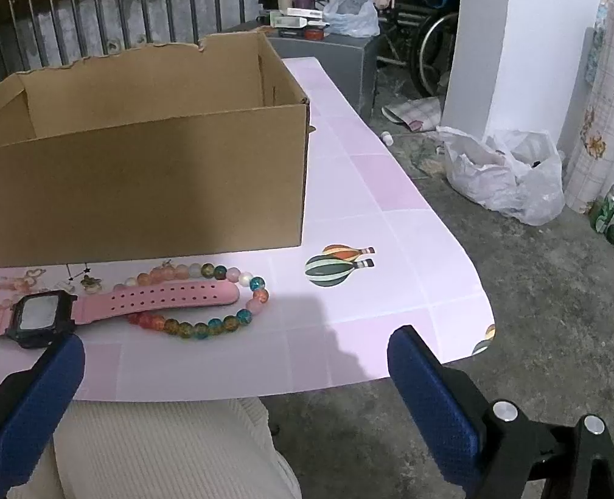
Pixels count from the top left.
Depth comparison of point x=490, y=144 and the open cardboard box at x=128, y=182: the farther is point x=490, y=144.
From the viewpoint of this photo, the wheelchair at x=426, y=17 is 136.6 cm away.
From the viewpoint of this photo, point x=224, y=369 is 20.3 cm away.
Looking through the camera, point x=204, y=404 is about 20.3 cm away.
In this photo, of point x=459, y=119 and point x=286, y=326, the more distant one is point x=459, y=119.
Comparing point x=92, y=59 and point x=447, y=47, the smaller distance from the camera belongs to point x=92, y=59.
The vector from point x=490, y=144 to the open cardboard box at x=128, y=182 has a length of 129.5 cm.
